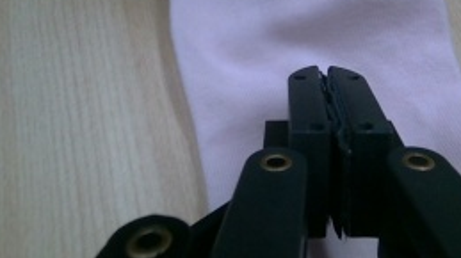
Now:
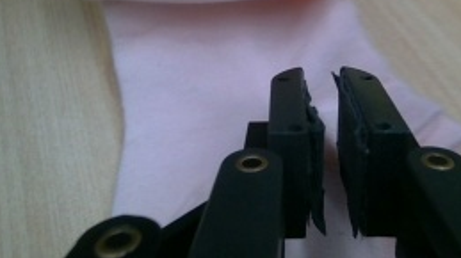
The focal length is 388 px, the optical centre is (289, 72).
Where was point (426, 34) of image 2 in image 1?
out of view
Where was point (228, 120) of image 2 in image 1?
hidden
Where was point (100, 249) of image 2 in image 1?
on the gripper
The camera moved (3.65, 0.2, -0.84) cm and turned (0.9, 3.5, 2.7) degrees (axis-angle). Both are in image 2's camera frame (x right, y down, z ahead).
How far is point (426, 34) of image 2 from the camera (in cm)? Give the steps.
Match in image 1: out of view, so can't triangulate
Estimated depth ≈ 14.9 cm
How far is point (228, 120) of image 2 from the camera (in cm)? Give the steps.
Match in image 1: hidden, so can't triangulate
Estimated depth ≈ 11.3 cm
